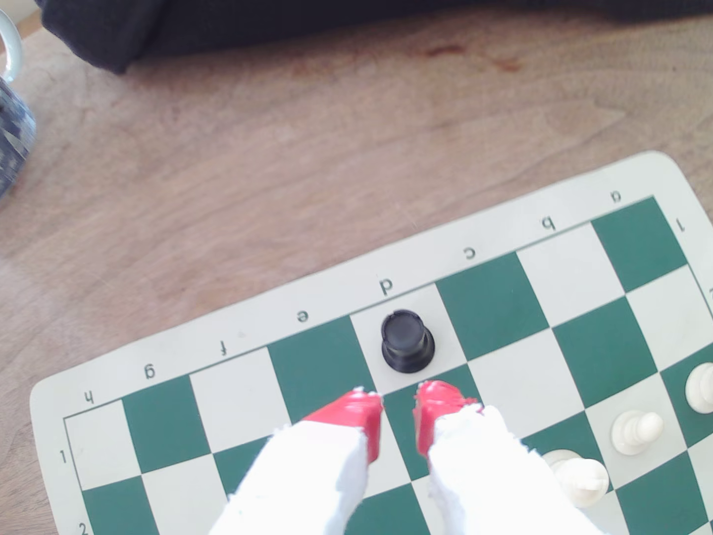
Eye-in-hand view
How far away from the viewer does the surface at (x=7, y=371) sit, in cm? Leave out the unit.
28
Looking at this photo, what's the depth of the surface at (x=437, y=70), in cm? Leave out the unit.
30
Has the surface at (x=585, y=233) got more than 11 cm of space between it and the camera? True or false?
True
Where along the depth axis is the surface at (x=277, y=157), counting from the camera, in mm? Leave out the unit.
296
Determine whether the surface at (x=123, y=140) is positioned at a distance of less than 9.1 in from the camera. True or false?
False
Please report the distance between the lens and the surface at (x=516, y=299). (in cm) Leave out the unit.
25
